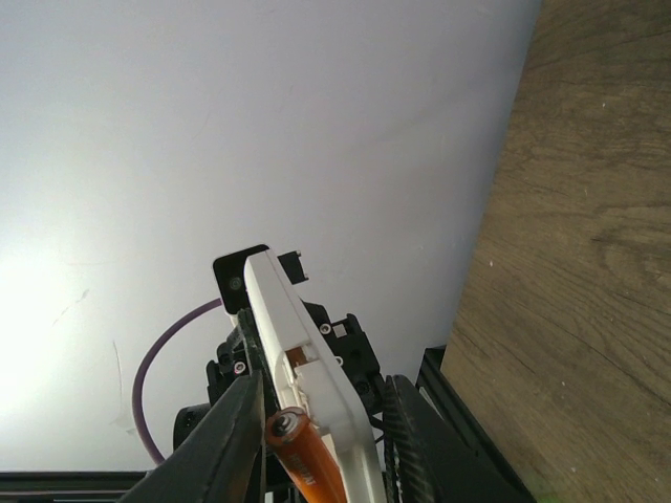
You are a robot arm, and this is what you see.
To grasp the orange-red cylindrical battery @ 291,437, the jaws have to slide left.
